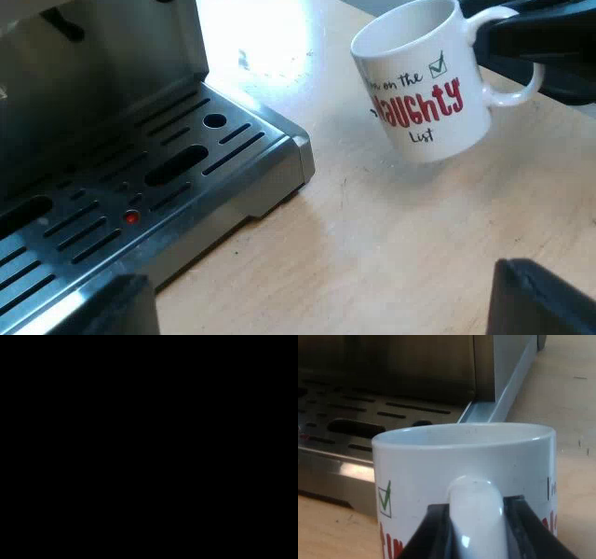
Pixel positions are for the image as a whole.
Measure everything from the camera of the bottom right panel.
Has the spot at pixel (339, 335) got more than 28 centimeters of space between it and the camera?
yep
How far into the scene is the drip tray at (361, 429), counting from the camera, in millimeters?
approximately 358 millimeters
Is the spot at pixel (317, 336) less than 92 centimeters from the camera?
yep
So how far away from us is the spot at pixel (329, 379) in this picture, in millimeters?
approximately 420 millimeters
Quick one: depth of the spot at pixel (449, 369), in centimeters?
approximately 36.3 centimeters
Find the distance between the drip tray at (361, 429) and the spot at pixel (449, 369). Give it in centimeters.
approximately 9.9 centimeters
